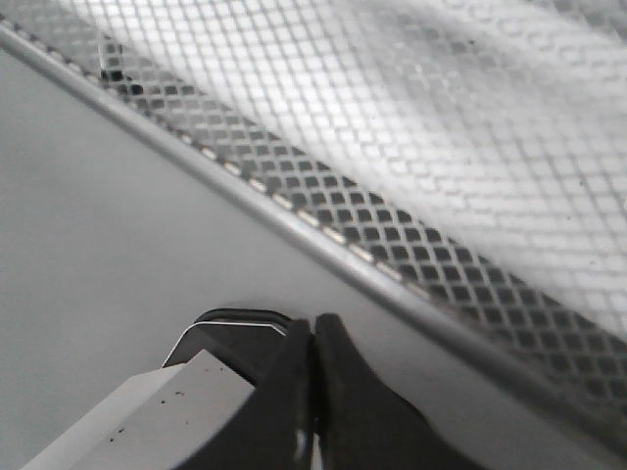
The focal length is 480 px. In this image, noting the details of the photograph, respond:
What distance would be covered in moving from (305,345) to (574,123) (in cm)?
13.6

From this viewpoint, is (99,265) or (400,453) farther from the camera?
(99,265)

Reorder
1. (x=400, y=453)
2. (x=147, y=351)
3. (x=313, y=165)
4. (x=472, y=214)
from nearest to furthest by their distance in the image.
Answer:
(x=400, y=453) → (x=472, y=214) → (x=313, y=165) → (x=147, y=351)

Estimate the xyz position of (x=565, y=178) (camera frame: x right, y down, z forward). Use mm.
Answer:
(90, -16, 172)

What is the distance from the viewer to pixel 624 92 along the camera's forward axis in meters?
0.171

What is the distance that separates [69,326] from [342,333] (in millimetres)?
1051

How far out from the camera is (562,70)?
177 millimetres

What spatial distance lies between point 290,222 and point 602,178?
0.379ft

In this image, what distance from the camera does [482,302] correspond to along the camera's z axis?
18.5 centimetres

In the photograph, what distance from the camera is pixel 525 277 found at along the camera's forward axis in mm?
174

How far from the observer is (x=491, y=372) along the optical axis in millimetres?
194

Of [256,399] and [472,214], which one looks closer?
[256,399]

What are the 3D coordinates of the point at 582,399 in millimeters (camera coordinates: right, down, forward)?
(103, 66, 183)

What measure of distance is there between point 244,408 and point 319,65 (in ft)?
0.512

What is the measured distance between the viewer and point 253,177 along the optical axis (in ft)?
0.695

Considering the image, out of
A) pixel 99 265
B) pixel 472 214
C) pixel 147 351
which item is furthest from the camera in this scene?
pixel 99 265

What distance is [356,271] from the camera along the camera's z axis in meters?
0.192

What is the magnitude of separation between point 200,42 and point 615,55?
164mm

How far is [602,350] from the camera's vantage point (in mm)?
178

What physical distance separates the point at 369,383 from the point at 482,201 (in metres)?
0.114

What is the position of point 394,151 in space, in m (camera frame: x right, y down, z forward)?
(0.033, -0.028, 0.187)

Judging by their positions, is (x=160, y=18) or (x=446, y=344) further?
(x=160, y=18)

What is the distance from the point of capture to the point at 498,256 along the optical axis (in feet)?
0.577
